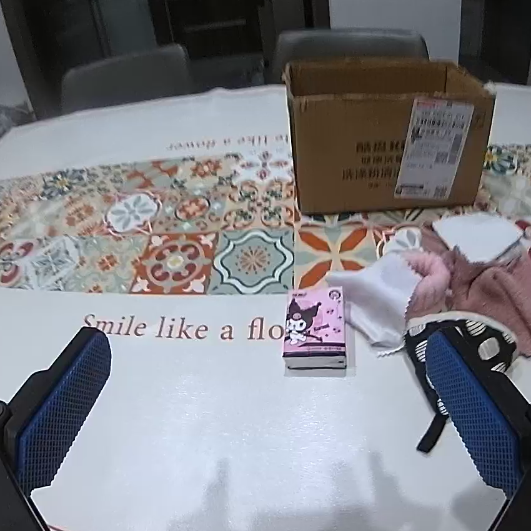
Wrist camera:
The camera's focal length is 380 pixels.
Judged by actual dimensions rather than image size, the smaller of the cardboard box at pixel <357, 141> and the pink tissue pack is the pink tissue pack.
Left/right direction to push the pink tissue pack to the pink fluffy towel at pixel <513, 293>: right.
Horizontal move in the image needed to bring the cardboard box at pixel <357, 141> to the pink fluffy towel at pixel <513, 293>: right.
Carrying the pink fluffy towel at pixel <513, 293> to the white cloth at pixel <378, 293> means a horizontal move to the left in the frame.
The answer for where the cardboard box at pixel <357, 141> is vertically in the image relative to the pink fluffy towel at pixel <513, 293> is up.
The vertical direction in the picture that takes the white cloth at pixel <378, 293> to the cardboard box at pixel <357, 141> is up.
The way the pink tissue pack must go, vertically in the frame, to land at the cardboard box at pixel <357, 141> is up.
